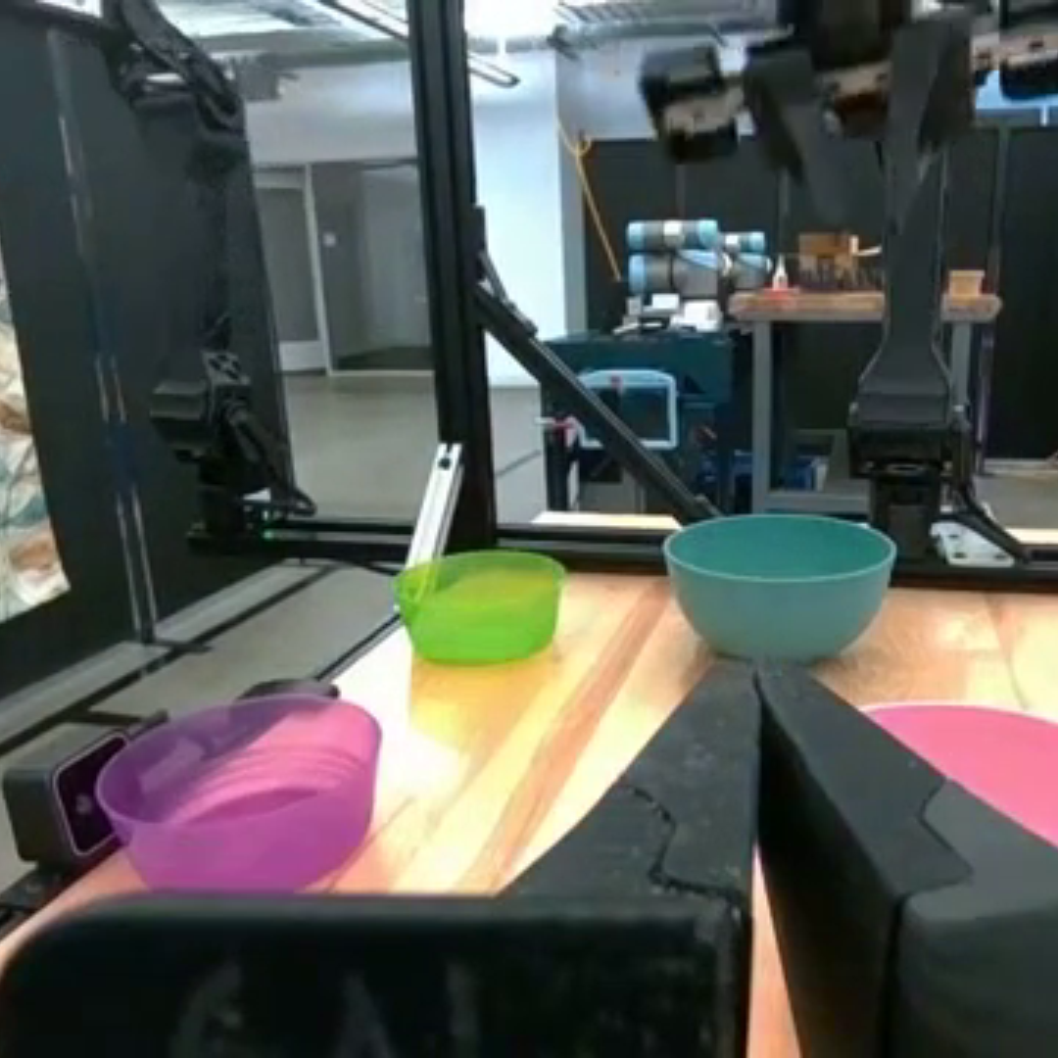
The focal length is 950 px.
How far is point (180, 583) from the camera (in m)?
2.849
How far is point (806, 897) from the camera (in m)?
0.079
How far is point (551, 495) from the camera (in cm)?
314.5
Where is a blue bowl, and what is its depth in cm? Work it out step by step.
Position in the image: (774, 592)
Opposite edges: (674, 587), (886, 587)
Apparent span = 886 − 674 = 212 px
Actual span ≈ 13.0 cm
Distance from the camera = focal length × actual span ÷ apparent span = 950 × 13.0 ÷ 212 = 58.3 cm
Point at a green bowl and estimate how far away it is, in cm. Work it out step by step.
Position in the image: (480, 601)
Opposite edges: (398, 606), (556, 606)
Apparent span = 556 − 398 = 158 px
Actual span ≈ 10.6 cm
Distance from the camera = focal length × actual span ÷ apparent span = 950 × 10.6 ÷ 158 = 63.7 cm
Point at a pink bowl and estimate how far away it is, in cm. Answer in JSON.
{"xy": [239, 789], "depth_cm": 45.3}
